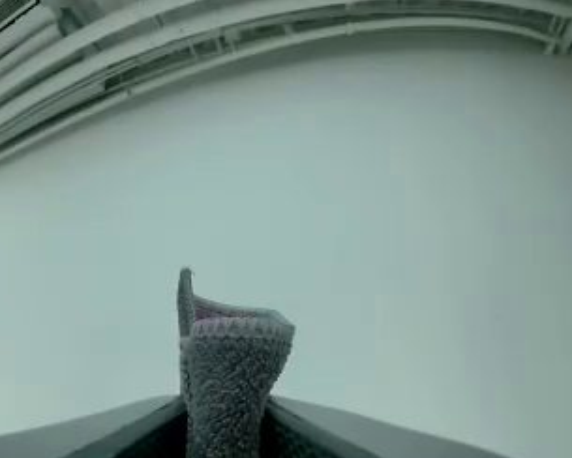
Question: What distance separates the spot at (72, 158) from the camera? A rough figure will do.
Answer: 5 feet

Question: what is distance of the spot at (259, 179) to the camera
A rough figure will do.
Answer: 4 feet

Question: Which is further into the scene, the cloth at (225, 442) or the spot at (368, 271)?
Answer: the spot at (368, 271)

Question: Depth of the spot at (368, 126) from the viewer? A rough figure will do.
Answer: 4 feet

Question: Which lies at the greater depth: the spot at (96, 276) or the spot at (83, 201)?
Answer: the spot at (83, 201)

